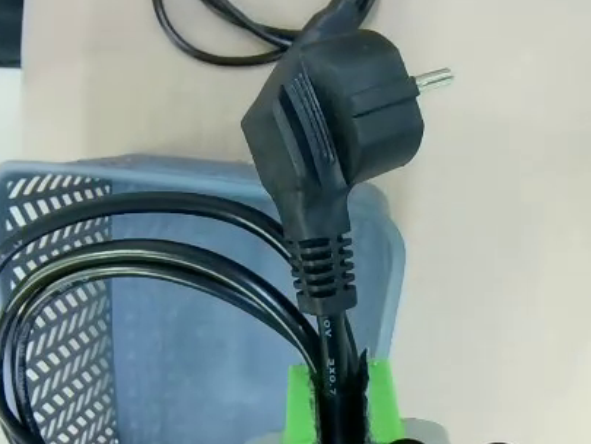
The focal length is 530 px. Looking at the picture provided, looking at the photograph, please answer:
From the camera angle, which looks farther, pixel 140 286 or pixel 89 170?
pixel 140 286

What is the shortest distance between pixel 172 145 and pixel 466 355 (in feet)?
0.84

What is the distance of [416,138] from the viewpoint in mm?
123

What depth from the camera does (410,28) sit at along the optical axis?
1.033 ft

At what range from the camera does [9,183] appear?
263 mm

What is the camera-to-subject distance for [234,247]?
0.37m

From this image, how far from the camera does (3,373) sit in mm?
164

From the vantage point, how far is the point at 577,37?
292mm

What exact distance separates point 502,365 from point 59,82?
39.2 centimetres

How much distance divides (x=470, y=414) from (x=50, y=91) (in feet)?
1.33

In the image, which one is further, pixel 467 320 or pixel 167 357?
pixel 167 357

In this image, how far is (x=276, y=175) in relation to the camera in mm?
123

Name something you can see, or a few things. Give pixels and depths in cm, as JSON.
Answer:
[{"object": "coil", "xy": [75, 265], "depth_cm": 15.0}, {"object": "basket", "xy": [162, 360], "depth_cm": 40.3}]

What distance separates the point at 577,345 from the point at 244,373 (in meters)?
0.25

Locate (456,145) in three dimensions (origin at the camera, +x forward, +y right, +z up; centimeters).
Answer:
(32.6, 10.2, 5.0)

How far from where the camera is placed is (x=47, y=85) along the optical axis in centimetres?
37.4

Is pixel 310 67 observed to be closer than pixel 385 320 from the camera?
Yes

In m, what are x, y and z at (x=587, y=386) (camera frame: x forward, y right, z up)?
(0.339, 0.219, -0.115)
